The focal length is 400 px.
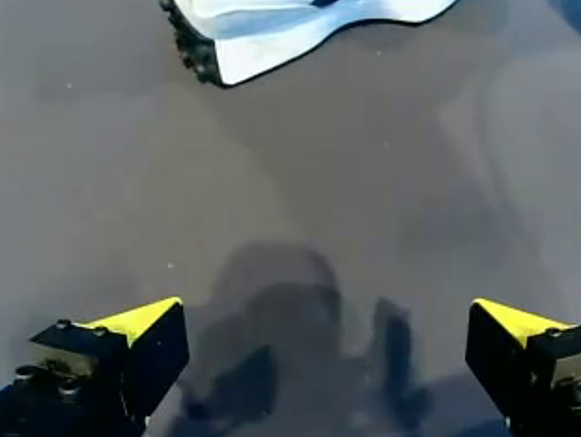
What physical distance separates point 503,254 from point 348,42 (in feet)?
0.61

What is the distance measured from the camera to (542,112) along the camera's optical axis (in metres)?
0.25

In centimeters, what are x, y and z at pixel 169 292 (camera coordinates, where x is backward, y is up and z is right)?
(-22.3, -4.5, -7.1)

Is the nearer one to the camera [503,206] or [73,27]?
[503,206]

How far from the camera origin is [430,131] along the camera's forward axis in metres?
0.25

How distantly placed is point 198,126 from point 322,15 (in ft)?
0.37

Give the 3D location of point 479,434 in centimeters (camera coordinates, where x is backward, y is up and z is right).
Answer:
(-19.9, -13.9, 11.0)

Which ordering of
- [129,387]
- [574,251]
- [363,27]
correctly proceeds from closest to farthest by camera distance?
[129,387] → [574,251] → [363,27]

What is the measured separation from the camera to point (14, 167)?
0.792 feet

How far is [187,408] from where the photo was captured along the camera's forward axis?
0.21 metres

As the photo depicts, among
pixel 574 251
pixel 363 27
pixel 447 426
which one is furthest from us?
pixel 363 27

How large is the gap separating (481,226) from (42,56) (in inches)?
14.26

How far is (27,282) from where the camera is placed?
0.22m

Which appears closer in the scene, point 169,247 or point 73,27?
point 169,247

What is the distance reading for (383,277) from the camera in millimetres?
225

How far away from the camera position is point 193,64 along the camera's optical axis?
0.828ft

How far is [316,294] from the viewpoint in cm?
22.3

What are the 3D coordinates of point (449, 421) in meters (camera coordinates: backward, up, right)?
(-0.202, -0.126, 0.090)

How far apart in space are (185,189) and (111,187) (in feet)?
0.17

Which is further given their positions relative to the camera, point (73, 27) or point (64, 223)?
point (73, 27)

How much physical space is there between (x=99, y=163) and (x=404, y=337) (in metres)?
0.22

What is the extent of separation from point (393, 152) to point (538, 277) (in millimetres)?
131

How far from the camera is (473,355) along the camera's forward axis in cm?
10.5
